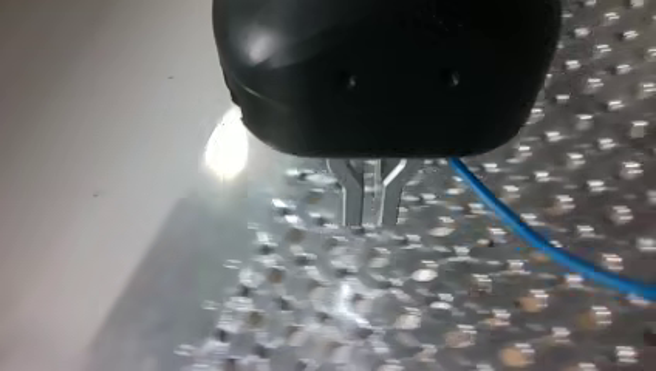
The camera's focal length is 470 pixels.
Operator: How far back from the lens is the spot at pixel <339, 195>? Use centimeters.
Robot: 21.8
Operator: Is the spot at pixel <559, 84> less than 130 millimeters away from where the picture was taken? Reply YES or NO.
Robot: NO
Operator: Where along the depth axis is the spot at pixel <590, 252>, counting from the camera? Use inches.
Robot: 6.9
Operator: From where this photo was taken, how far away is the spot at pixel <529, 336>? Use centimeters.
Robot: 16.8
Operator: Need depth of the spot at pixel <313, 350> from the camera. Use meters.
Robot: 0.187
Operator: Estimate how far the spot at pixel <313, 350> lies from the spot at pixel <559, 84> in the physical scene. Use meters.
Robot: 0.159
